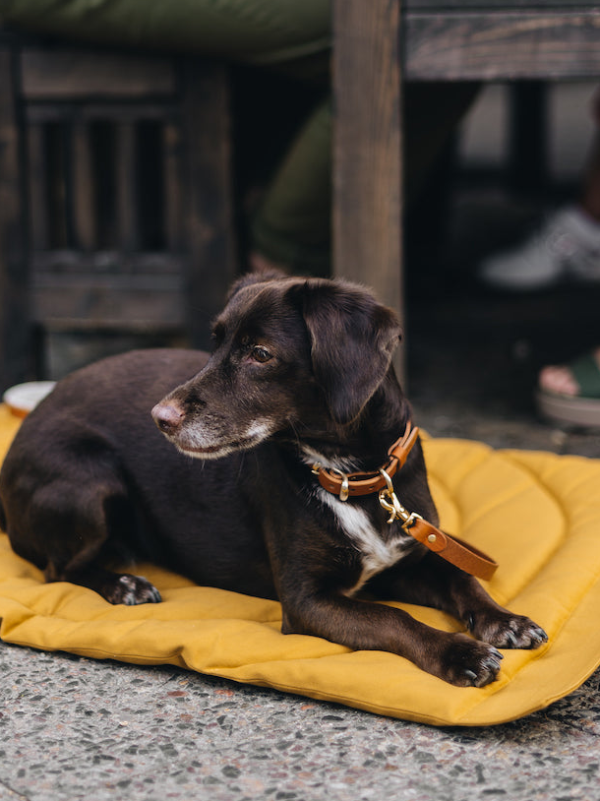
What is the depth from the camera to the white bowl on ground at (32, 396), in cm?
275.0
